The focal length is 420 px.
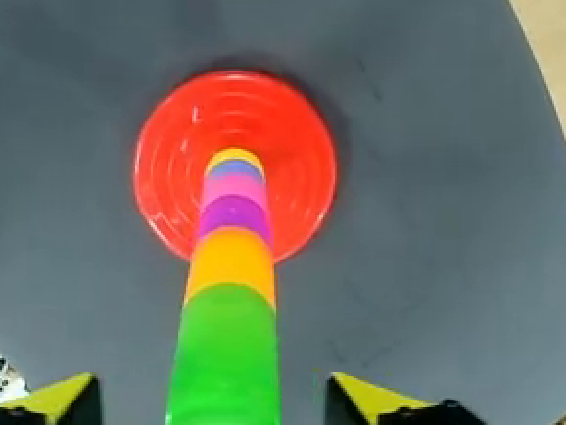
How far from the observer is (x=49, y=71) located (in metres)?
0.31

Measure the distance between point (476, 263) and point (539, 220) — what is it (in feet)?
0.31

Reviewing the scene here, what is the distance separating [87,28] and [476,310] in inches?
19.24

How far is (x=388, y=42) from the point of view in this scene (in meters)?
0.34

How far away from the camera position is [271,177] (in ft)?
1.11

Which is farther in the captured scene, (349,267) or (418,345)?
(418,345)

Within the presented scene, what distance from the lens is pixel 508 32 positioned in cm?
34.5

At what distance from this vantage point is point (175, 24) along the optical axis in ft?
1.04

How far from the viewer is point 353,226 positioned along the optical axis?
1.258 feet

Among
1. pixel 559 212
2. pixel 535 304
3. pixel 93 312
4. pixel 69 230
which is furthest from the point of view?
pixel 535 304

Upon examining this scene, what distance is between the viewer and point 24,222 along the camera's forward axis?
0.35m

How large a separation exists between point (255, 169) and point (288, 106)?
72 millimetres

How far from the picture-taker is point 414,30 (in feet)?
1.11

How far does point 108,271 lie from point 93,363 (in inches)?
4.70

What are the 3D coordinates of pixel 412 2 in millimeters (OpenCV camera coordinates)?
(122, -190, 330)

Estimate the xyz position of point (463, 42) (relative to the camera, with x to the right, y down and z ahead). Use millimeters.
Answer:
(175, -161, 344)

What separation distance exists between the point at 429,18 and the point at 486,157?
0.475 feet

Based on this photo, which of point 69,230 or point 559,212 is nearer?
point 69,230

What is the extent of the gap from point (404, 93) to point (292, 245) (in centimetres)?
17.1

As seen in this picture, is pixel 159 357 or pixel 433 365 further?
pixel 433 365

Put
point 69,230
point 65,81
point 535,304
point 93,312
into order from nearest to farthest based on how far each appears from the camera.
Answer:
1. point 65,81
2. point 69,230
3. point 93,312
4. point 535,304

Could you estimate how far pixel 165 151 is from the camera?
12.75 inches

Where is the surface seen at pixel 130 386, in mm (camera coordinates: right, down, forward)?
(-167, 195, 411)
